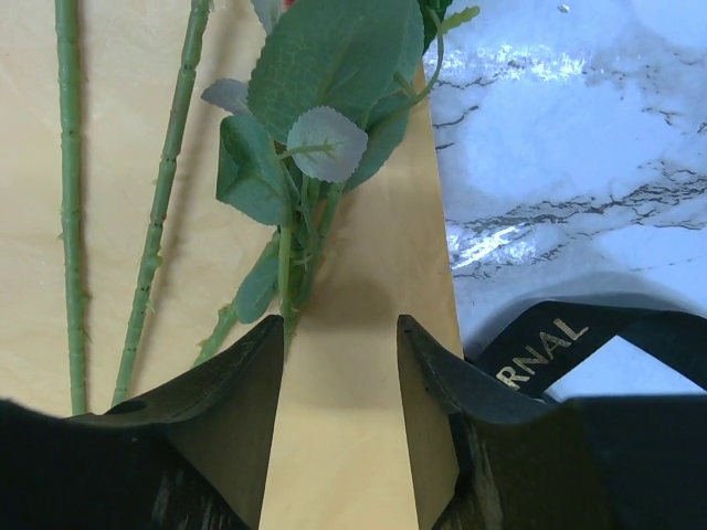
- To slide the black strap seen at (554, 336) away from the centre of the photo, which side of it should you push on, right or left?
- left
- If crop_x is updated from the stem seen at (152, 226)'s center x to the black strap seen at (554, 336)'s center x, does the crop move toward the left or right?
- right
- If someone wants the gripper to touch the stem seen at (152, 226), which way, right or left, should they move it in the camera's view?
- left
